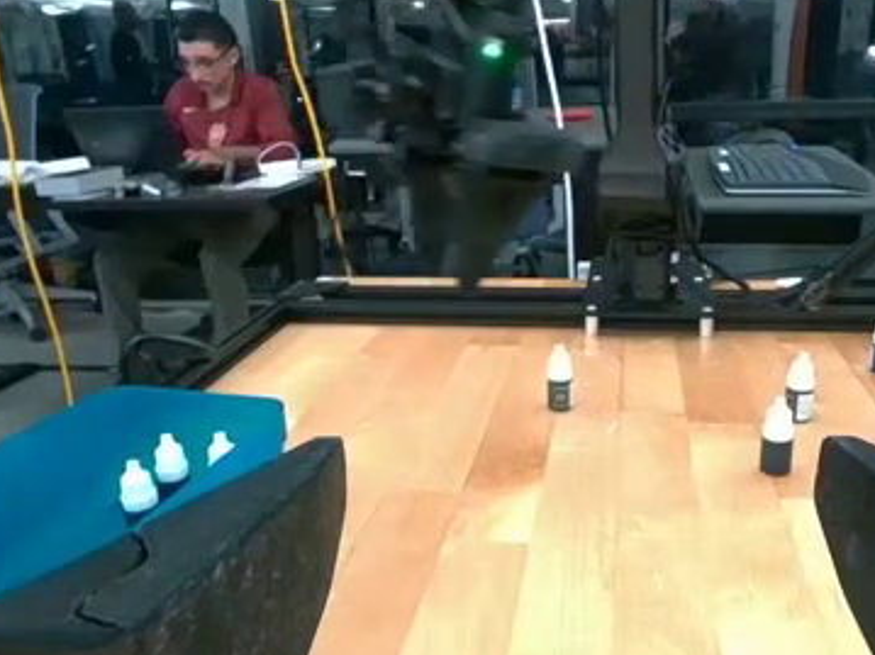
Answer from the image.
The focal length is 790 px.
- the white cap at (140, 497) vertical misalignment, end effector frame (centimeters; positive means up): -16.5
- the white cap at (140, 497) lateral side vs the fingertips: left
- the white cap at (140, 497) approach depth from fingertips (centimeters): 25.9
